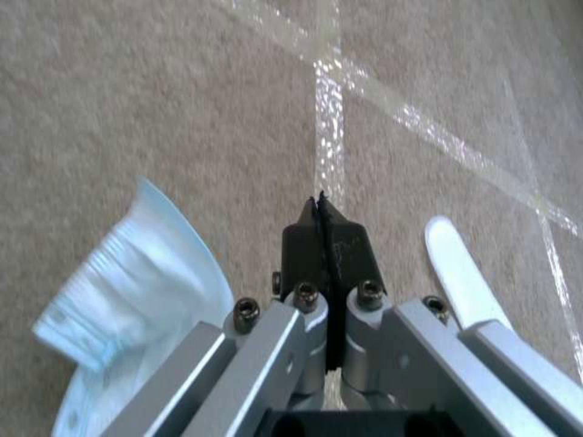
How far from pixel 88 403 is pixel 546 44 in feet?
4.515

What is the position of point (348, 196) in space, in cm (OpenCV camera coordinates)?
(6.2, -1.7, 32.2)

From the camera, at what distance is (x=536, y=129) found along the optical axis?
0.702m

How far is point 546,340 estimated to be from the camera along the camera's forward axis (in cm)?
45.0

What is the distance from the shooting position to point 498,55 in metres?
0.713

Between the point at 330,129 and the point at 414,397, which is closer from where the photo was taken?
the point at 414,397

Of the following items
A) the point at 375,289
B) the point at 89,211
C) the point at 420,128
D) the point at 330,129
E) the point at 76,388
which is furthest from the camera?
the point at 420,128

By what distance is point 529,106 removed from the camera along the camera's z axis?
72.4 centimetres

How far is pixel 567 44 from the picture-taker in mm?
1161

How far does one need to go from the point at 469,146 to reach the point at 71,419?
569 mm

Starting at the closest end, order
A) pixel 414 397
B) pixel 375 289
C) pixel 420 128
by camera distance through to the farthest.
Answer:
pixel 414 397 → pixel 375 289 → pixel 420 128

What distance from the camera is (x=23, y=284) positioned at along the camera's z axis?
0.170 m

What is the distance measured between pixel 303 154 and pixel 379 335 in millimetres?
232

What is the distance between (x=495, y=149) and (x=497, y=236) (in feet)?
0.518

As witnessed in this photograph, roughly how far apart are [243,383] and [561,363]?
593 millimetres

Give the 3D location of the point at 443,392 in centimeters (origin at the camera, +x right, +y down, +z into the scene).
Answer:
(3.3, 2.9, 6.4)

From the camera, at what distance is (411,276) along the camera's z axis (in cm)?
33.7

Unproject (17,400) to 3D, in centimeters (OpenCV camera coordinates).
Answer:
(-14.4, 7.3, 15.6)

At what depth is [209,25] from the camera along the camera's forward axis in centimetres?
29.0

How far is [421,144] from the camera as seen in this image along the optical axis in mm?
424

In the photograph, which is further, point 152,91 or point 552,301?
point 552,301

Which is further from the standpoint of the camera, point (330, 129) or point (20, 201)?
point (330, 129)

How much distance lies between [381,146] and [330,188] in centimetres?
10.9
